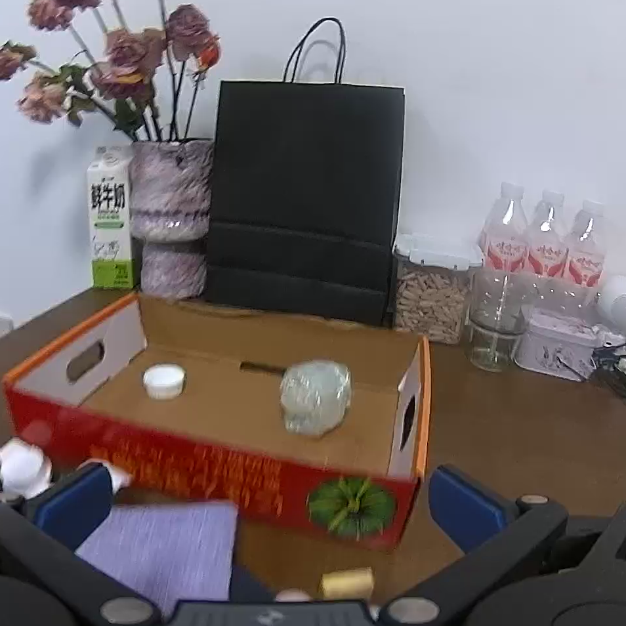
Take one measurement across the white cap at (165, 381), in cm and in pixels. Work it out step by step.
Actual span ~ 4.4 cm
Edges: (142, 381), (185, 381)
Span in the image = 185 - 142 = 43 px
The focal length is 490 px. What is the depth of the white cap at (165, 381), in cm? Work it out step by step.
Depth = focal length * actual span / span in the image = 490 * 4.4 / 43 = 50.1 cm
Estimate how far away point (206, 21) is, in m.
0.49
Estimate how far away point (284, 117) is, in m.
0.58
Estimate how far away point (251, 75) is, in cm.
65.9
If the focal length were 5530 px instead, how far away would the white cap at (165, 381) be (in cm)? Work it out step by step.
Depth = focal length * actual span / span in the image = 5530 * 4.4 / 43 = 565.9 cm
